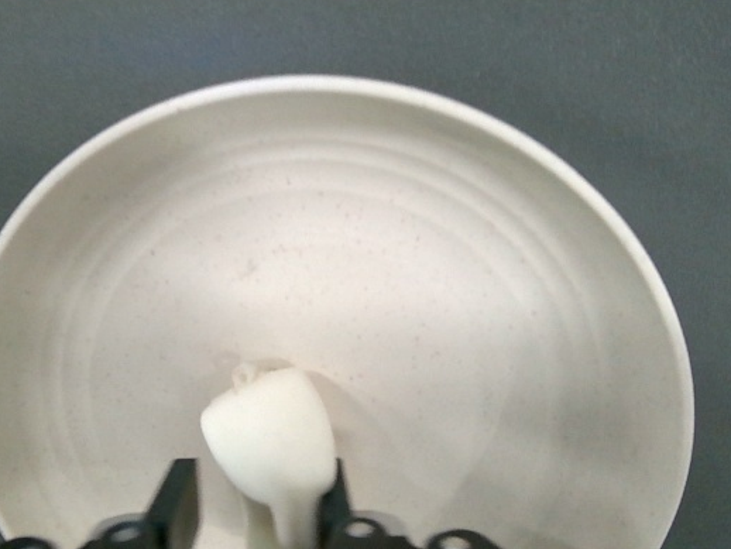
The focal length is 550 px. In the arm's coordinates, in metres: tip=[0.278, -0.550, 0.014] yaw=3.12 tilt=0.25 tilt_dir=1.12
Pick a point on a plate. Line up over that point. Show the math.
Plate: pixel (472, 316)
Spot straight below the gripper: (257, 513)
Offset right in the picture ≈ 0.062 m
Offset up in the picture ≈ 0.057 m
Picture right, in the arm's axes = (cos(yaw), sin(yaw)) = (cos(3.12), sin(3.12)) = (-1.000, 0.022)
Picture up, in the arm's axes = (-sin(yaw), cos(yaw)) = (-0.022, -1.000)
Move = offset right × picture right + offset up × picture up = 0.062 × (-1.000, 0.022) + 0.057 × (-0.022, -1.000) = (-0.063, -0.056) m
Target = tip + move = (0.278, -0.550) + (-0.063, -0.056) = (0.215, -0.606) m
Distance to move = √((-0.063)² + (-0.056)²) = 0.084 m
Lined up before the move (within 0.02 m)? 0.084 ≥ 0.02, so no
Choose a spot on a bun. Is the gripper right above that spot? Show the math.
Bun: pixel (267, 449)
Spot straight below the gripper: (257, 513)
Offset right in the picture ≈ 0.006 m
Offset up in the picture ≈ 0.030 m
Picture right, in the arm's axes = (cos(yaw), sin(yaw)) = (cos(3.12), sin(3.12)) = (-1.000, 0.022)
Picture up, in the arm's axes = (-sin(yaw), cos(yaw)) = (-0.022, -1.000)
Move = offset right × picture right + offset up × picture up = 0.006 × (-1.000, 0.022) + 0.030 × (-0.022, -1.000) = (-0.007, -0.030) m
Target = tip + move = (0.278, -0.550) + (-0.007, -0.030) = (0.271, -0.580) m
Distance to move = √((-0.007)² + (-0.030)²) = 0.031 m
Lined up (within 0.02 m)? 0.031 ≥ 0.02, so no
